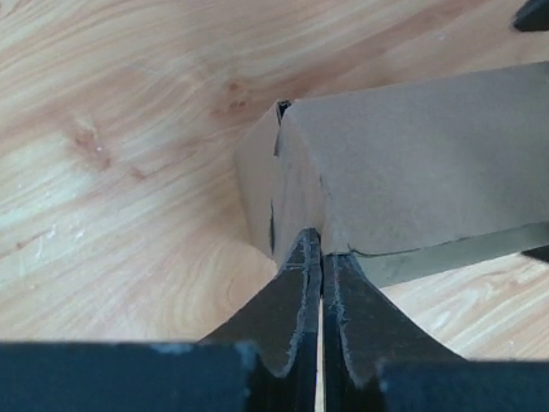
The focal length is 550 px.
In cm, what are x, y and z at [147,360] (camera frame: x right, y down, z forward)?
(-0.8, 0.9, 3.5)

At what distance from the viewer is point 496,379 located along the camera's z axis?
32 mm

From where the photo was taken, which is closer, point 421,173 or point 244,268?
point 421,173

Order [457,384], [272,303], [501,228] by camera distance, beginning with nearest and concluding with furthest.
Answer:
[457,384] < [272,303] < [501,228]

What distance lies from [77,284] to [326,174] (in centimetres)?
23.5

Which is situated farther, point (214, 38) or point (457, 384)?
point (214, 38)

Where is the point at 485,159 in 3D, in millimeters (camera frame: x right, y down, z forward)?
(59, -13, 146)

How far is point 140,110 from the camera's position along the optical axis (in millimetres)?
332

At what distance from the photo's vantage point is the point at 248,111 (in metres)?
0.341

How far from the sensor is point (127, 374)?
0.112 ft

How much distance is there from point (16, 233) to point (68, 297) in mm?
47

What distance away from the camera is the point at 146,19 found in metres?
0.330

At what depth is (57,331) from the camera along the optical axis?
1.083 ft

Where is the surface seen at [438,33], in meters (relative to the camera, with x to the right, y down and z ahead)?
(0.112, -0.118, 0.357)

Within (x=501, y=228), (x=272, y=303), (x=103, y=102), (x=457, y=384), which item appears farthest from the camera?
(x=103, y=102)

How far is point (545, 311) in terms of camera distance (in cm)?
37.6

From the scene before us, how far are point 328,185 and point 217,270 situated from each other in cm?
21.3

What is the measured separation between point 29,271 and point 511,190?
0.278m

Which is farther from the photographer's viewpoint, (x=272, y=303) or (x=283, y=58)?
(x=283, y=58)

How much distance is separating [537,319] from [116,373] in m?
0.400

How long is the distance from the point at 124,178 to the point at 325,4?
0.549ft

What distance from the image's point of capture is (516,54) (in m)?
0.366

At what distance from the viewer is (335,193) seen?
138mm
